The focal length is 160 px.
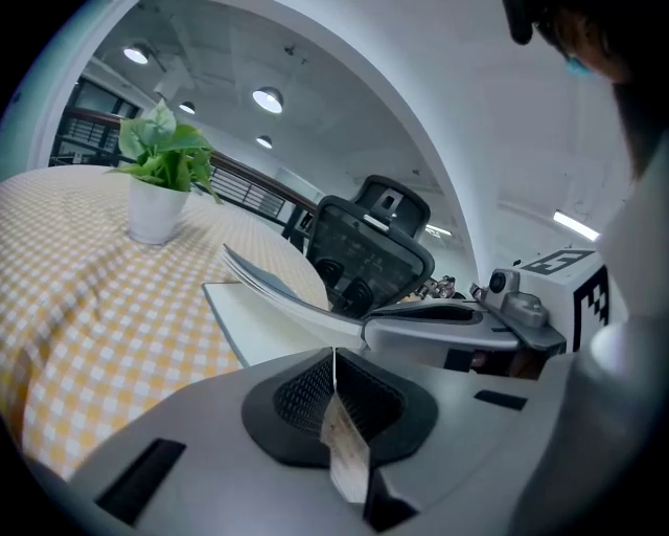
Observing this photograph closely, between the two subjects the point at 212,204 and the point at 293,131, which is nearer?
the point at 212,204

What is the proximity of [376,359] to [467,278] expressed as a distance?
5556mm

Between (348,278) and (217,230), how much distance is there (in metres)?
0.509

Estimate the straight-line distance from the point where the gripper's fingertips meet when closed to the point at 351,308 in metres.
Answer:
0.607

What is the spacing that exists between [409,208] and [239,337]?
0.596m

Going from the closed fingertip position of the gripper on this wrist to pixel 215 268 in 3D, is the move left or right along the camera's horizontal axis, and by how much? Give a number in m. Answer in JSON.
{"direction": "left", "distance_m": 0.208}

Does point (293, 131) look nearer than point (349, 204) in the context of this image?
No

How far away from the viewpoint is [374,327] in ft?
0.348

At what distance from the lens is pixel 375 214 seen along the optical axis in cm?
48.6

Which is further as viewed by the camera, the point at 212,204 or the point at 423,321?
the point at 212,204

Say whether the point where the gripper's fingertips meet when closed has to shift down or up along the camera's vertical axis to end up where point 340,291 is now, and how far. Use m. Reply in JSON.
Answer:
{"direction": "down", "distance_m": 0.050}

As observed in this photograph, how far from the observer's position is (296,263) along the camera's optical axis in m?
0.489

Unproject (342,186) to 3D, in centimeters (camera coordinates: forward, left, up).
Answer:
(507.4, -31.3, 282.1)

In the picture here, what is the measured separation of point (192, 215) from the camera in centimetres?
34.4

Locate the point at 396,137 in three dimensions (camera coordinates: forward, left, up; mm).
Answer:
(2206, -1119, 2315)

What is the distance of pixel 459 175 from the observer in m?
1.485

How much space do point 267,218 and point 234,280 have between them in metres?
0.900

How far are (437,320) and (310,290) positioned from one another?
0.306m

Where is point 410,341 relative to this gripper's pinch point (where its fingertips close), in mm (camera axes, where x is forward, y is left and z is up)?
(-20, -41, 7)

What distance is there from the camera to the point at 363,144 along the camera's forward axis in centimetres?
286.8

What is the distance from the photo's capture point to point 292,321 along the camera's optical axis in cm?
22.4

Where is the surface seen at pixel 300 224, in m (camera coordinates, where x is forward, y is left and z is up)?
(1.134, 0.242, 0.328)

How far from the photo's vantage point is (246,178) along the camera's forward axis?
823 mm

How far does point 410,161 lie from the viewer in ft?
8.603

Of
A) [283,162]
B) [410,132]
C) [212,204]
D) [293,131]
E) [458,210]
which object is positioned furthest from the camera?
[283,162]

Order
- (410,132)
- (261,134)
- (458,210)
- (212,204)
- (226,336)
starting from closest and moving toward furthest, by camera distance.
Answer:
(226,336) → (212,204) → (410,132) → (458,210) → (261,134)

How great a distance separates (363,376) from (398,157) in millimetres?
3736
